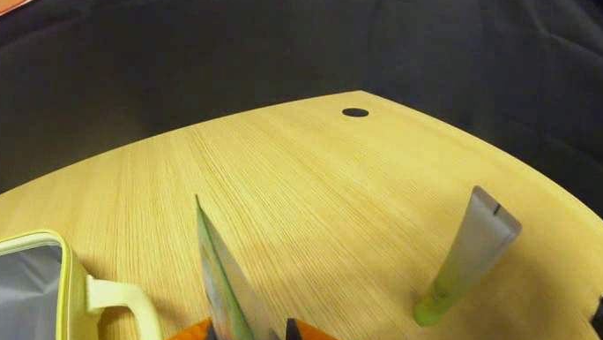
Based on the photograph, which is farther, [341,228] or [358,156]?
[358,156]

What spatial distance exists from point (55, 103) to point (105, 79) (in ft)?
0.37

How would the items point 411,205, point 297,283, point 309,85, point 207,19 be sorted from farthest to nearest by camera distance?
point 309,85 > point 207,19 > point 411,205 > point 297,283

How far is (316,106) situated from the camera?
0.62 meters

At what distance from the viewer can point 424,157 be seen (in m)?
0.41

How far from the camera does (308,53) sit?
0.56 metres

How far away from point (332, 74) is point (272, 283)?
20.46 inches

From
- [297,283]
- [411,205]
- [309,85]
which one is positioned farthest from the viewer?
[309,85]

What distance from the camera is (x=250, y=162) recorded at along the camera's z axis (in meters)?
0.42

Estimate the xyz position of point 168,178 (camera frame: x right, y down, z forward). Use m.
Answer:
(-0.199, 0.012, 0.392)

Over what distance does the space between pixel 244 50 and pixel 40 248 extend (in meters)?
0.52

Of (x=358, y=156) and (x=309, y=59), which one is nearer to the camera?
(x=358, y=156)

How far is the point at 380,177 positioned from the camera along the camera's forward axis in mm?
369

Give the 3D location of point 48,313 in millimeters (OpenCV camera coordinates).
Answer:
(-247, 155, 159)

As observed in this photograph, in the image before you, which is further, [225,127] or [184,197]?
[225,127]

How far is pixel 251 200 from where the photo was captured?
13.29 inches

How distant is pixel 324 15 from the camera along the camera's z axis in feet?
1.62

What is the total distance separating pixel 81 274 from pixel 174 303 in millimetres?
88

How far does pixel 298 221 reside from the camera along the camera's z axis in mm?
302

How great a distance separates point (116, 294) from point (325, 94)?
1.937 feet

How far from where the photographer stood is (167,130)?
0.54 meters

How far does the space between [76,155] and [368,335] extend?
0.60 meters

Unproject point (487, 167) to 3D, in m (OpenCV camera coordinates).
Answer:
(0.306, -0.016, 0.387)
